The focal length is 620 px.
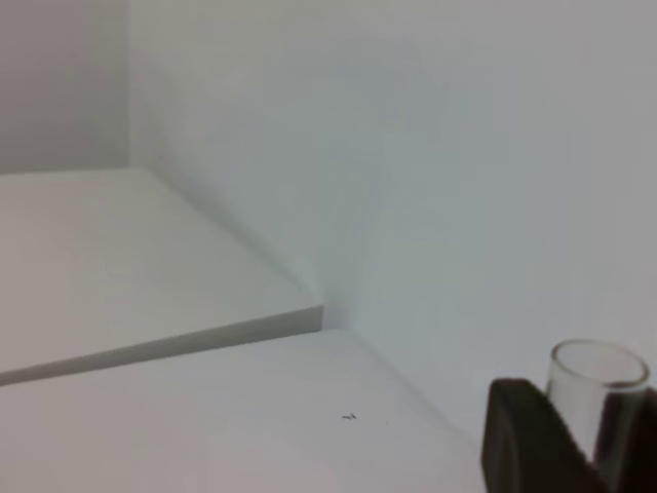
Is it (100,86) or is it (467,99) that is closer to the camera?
(467,99)

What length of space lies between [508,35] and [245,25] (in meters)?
0.406

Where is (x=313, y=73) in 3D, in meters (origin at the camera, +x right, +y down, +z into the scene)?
(-0.004, -0.197, 0.646)

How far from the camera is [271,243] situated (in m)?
0.776

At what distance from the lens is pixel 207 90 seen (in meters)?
0.868

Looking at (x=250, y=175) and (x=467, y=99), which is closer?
(x=467, y=99)

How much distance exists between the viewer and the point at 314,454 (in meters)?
0.465

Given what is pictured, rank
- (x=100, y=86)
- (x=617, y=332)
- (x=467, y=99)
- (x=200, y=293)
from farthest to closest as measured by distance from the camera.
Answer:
(x=100, y=86) → (x=200, y=293) → (x=467, y=99) → (x=617, y=332)

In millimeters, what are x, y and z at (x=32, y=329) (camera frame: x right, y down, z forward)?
(-265, 60, 585)

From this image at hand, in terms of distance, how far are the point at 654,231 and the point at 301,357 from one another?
32.7 centimetres

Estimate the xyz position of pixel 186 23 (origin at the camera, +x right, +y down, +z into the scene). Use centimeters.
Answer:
(-18.8, -34.6, 90.1)

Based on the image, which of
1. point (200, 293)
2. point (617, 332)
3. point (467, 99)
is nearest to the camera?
point (617, 332)

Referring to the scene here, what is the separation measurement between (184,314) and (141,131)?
24.54 inches

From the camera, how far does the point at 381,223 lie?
0.581 m

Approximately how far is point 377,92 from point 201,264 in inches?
12.41

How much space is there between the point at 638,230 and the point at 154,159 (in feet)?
2.959

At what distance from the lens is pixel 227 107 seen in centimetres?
82.7

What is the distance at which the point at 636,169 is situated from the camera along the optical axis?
36.5 cm

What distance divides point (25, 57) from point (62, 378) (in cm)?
74.4

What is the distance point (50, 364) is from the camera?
53.9 centimetres

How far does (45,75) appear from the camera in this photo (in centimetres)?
107.6

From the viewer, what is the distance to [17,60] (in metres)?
1.044
